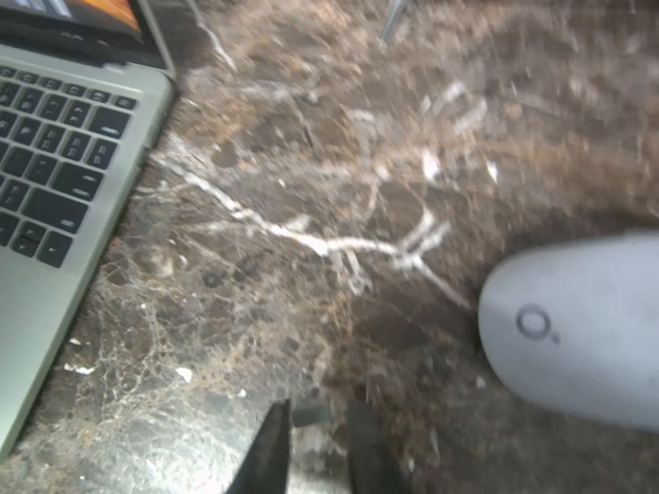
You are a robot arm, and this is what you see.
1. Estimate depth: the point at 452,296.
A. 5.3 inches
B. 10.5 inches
A
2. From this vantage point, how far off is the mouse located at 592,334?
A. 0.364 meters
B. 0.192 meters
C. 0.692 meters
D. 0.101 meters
D
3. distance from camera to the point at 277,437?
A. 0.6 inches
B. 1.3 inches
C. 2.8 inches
C
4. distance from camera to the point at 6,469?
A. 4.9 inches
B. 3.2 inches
A
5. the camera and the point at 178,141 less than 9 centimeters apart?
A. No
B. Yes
A
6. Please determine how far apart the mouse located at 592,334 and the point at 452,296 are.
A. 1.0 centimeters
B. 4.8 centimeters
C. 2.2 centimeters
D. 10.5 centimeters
B
